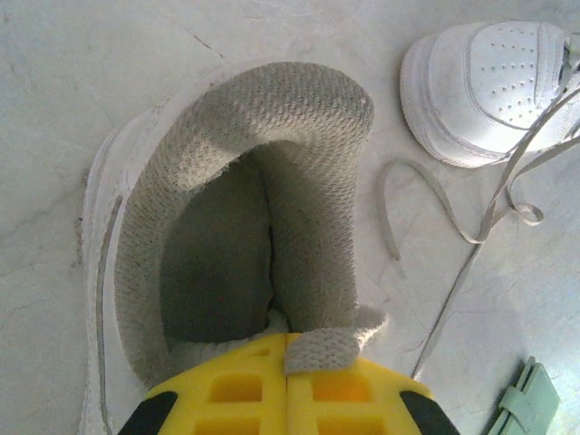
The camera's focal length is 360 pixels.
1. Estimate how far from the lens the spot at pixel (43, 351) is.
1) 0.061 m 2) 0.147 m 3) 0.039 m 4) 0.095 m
2)
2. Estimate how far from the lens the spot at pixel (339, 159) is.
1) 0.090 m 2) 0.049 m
1)
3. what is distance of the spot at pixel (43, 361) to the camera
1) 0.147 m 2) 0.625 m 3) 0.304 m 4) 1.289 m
1)
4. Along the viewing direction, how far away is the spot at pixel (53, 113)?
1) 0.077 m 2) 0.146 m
2)
